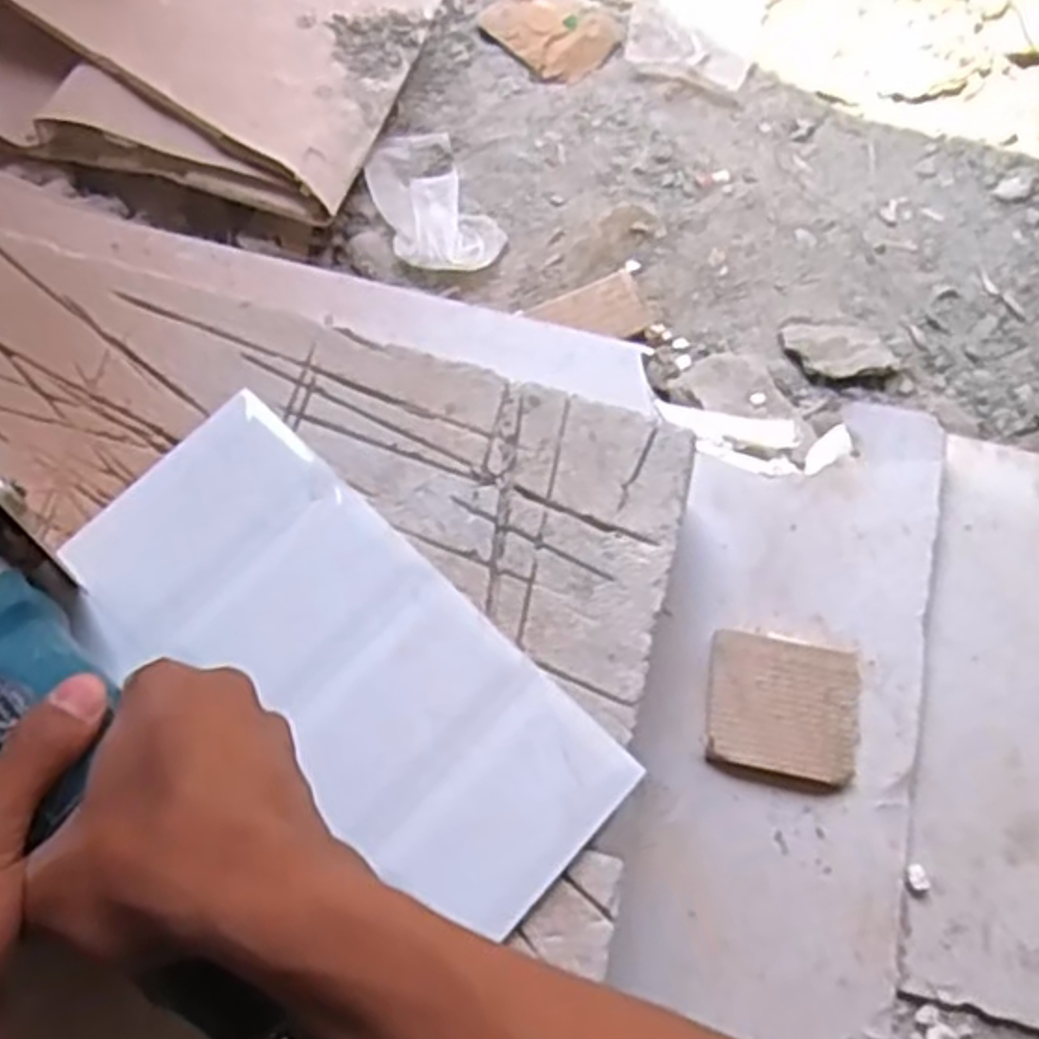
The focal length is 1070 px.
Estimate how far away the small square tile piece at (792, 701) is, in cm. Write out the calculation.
Endpoints: (785, 637), (785, 783)
Real span: about 7.2 cm
Apparent span = 783 - 637 = 146 px
Depth = focal length * real span / apparent span = 1070 * 7.2 / 146 = 52.8 cm
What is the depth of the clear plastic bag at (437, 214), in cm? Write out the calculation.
Endpoints: (389, 137), (469, 272)
Real span: about 11.7 cm
Apparent span = sqrt((469 - 389)^2 + (272 - 137)^2) = 157 px
Depth = focal length * real span / apparent span = 1070 * 11.7 / 157 = 79.7 cm
